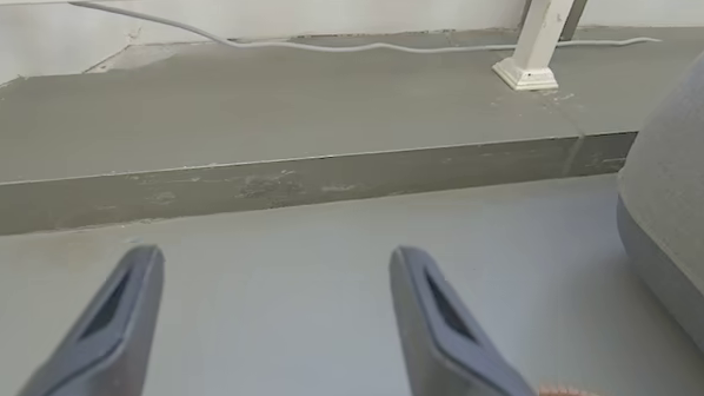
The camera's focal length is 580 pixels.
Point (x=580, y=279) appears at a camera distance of 71.5 centimeters.
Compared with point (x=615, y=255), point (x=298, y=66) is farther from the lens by 12.0 centimeters.
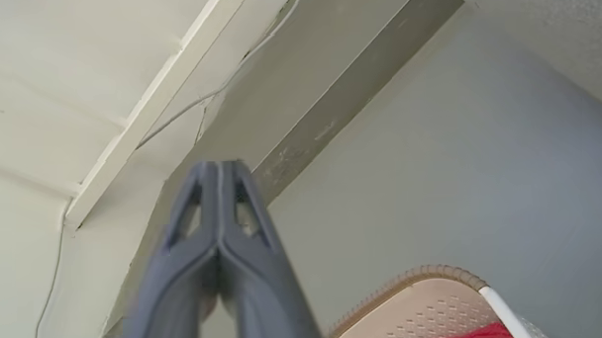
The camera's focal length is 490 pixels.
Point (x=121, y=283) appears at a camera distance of 103.8 centimeters.
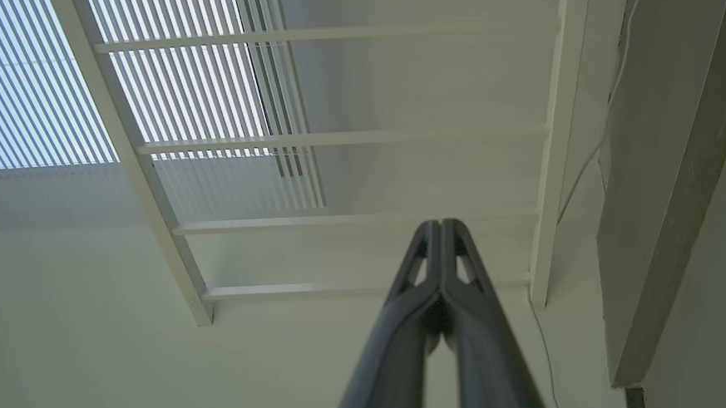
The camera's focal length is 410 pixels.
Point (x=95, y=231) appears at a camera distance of 124.8 centimeters.
